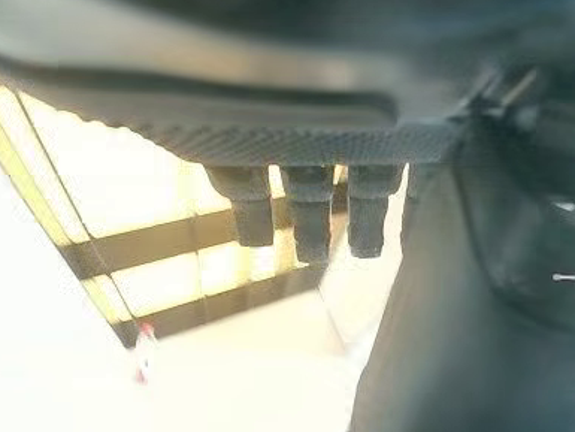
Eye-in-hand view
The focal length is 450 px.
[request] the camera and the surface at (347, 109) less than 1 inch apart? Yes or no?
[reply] no
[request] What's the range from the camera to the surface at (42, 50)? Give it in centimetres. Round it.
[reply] Somewhere near 6 centimetres.
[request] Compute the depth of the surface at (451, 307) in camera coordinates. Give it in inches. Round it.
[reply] Looks like 2 inches.
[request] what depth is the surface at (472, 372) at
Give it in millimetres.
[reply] About 57 millimetres.
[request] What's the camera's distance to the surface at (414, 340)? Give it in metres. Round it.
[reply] The depth is 0.06 metres.
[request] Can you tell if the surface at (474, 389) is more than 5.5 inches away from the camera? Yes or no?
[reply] no
